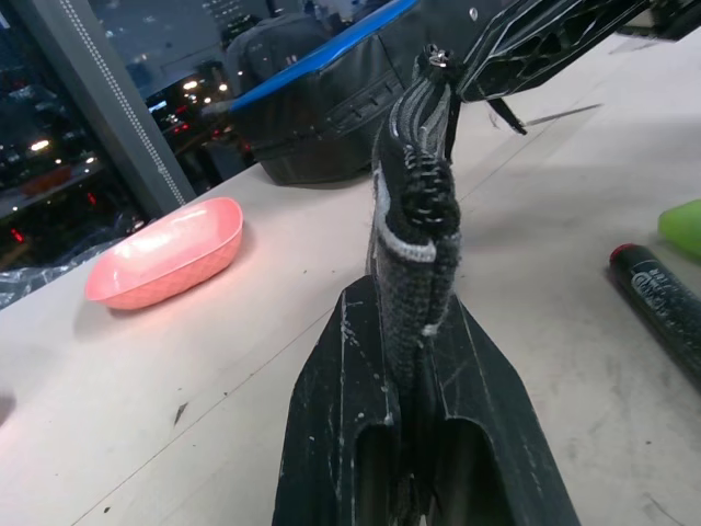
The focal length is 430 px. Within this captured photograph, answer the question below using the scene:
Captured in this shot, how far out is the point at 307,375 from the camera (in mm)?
66

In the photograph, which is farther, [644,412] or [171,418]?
[171,418]

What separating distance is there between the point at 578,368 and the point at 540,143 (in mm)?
254

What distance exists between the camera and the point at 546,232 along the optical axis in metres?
0.25

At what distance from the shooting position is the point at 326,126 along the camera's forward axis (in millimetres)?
406

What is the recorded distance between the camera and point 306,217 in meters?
0.41

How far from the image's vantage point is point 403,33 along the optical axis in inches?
16.45

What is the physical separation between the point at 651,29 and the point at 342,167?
0.996ft

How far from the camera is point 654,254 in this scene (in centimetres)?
20.6

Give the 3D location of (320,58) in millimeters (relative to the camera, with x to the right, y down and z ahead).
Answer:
(-26, -188, 389)

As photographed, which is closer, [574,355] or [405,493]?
[405,493]

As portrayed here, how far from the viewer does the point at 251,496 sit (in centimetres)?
17.0

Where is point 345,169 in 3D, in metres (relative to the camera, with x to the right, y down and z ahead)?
(-0.004, -0.097, 0.432)

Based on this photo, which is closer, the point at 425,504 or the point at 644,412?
the point at 425,504

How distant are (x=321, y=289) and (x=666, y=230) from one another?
195 mm

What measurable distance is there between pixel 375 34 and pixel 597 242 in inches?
11.29

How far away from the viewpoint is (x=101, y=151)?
2.673 ft

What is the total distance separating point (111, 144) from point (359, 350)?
0.86m

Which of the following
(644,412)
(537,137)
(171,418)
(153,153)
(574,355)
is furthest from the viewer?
(153,153)

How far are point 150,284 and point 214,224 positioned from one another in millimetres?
115

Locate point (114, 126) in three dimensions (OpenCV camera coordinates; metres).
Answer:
(-0.408, -0.244, 0.746)

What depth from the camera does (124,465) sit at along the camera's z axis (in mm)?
212

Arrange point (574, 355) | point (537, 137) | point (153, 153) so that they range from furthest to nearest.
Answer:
point (153, 153) → point (537, 137) → point (574, 355)
